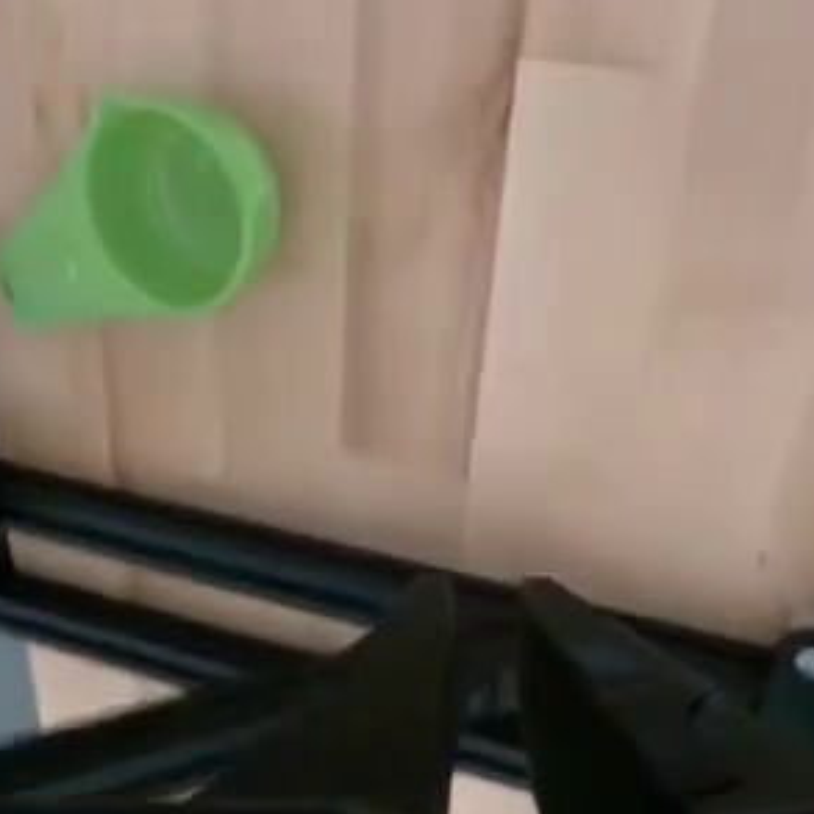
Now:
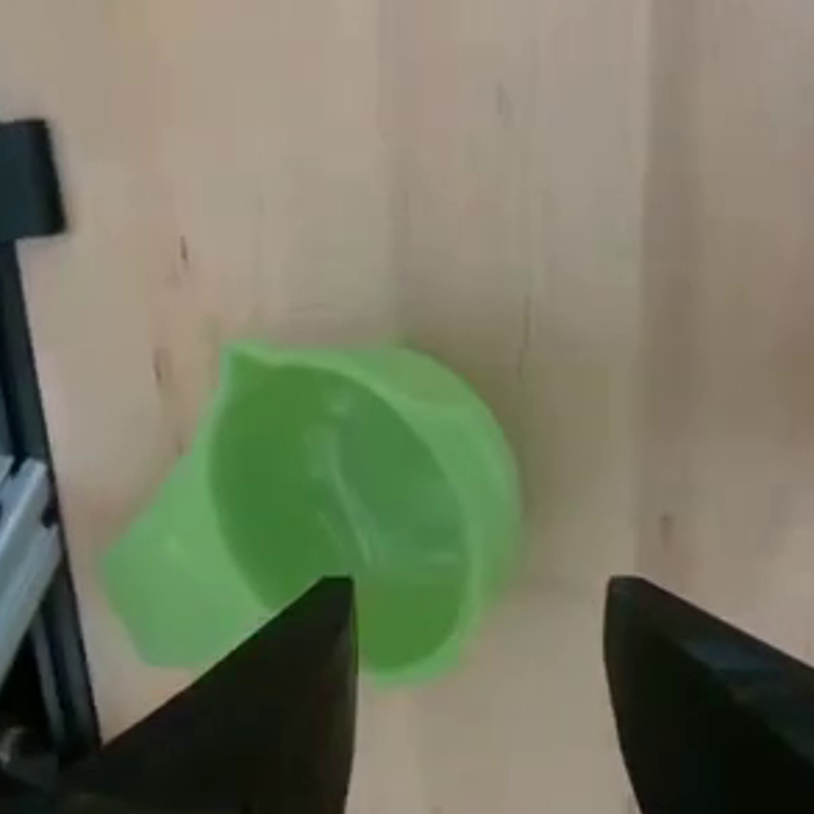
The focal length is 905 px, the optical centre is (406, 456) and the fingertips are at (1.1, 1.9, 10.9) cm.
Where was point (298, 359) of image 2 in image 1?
[148, 106]
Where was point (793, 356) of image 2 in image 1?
[429, 130]
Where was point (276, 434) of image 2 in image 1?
[129, 158]
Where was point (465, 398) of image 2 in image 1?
[248, 140]
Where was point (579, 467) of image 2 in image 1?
[314, 191]
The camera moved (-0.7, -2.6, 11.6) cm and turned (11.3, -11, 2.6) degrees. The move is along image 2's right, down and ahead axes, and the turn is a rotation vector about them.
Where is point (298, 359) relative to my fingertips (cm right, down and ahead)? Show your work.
In image 1: (148, 106)
Lens distortion: too large to triangulate
Estimated depth: about 13.8 cm
Right of the camera = (x - centre x) * depth / focal length = (298 - 406) * 13.8 / 905 = -1.6 cm
Down from the camera = (y - centre y) * depth / focal length = (359 - 456) * 13.8 / 905 = -1.5 cm
From the fingertips = (right, down, depth) - fingertips = (-1.6, -1.5, 13.8) - (1.1, 1.9, 10.9) = (-2.7, -3.4, 2.9) cm
Would closing now pinch that exact spot? no
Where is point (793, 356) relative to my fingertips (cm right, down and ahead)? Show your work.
In image 1: (429, 130)
Lens distortion: small
With the camera's turn undone = (429, 130) rotated by (-11.3, 11, -2.6) degrees = (590, 312)
Shift in x = 590 - 793 = -203 px
Pixels from centre = 590 - 406 = 184 px
Depth = (focal length * move right - pixels from centre * move ahead) / shift = (905 * (-0.7) - 184 * 11.6) / (-203) = (-633.5 - 2134.4) / (-203) = -2767.9 / (-203) = 13.6 cm
Right of the camera = (x - centre x) * depth / focal length = (793 - 406) * 13.6 / 905 = 5.8 cm
Down from the camera = (y - centre y) * depth / focal length = (356 - 456) * 13.6 / 905 = -1.5 cm
From the fingertips = (right, down, depth) - fingertips = (5.8, -1.5, 13.6) - (1.1, 1.9, 10.9) = (4.7, -3.4, 2.7) cm
Would closing now pinch that exact spot? no
